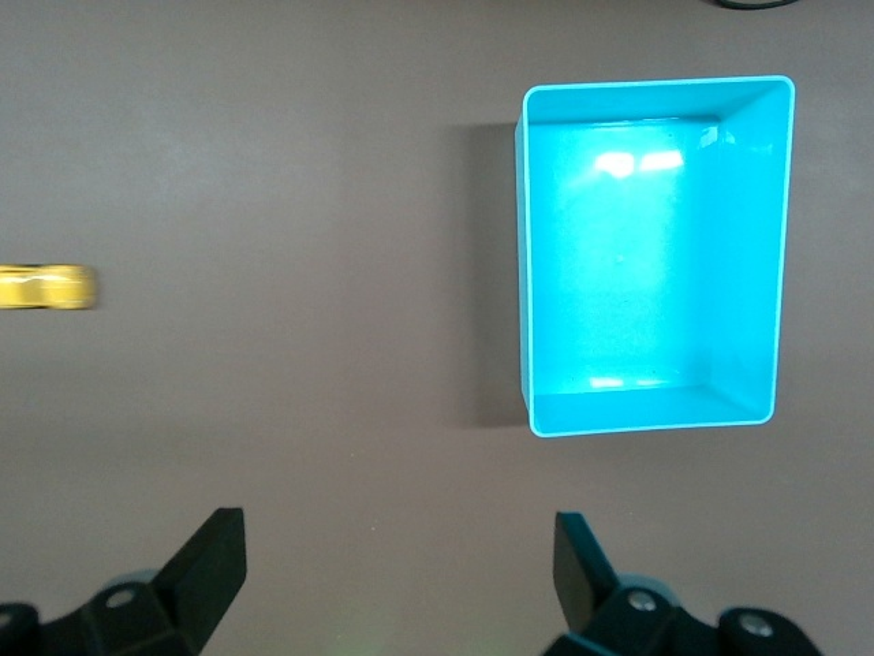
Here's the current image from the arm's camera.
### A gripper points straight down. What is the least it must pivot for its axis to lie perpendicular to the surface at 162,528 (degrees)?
0

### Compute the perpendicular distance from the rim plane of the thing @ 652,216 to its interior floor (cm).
10

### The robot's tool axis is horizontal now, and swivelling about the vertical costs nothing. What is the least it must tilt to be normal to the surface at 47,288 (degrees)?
82

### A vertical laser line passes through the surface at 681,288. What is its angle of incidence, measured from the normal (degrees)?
0

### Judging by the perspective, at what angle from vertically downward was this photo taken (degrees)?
10

